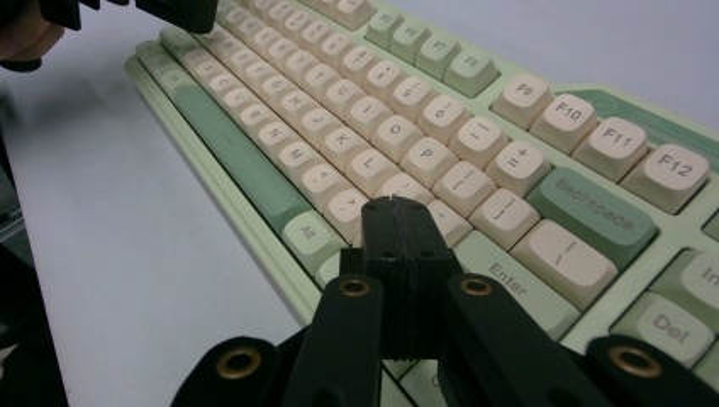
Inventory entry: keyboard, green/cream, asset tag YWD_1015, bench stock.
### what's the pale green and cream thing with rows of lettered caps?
a computer keyboard

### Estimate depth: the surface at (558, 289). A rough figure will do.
about 115 millimeters

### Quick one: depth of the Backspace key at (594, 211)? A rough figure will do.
about 119 millimeters

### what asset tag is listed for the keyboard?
The keyboard's asset tag is YWD_1015.

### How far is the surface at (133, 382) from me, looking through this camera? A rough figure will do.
about 150 millimeters

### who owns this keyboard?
I can't tell who owns it from the photo.

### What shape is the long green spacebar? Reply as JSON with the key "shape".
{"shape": "long rounded rectangle"}

